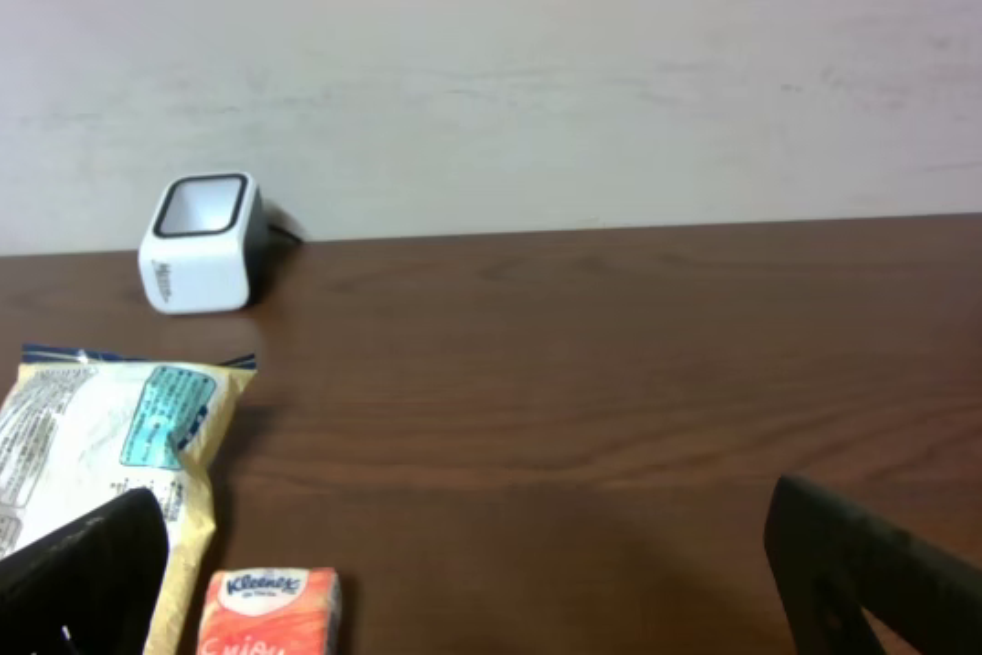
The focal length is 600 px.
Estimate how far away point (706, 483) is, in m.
0.310
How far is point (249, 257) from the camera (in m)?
0.499
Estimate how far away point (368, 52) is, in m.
0.526
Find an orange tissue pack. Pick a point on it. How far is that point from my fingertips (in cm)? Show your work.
Where the fingertips would meet: at (452, 541), depth ≈ 9.5 cm
Orange tissue pack: at (269, 606), depth ≈ 22.8 cm
Ahead = object depth − fingertip depth = 22.8 − 9.5 = 13.3 cm
Right of the fingertips ≈ -7.1 cm
Down from the fingertips ≈ 7.4 cm
Distance = √(ahead² + right² + down²) = √(13.3² + (-7.1)² + 7.4²) = 16.8 cm
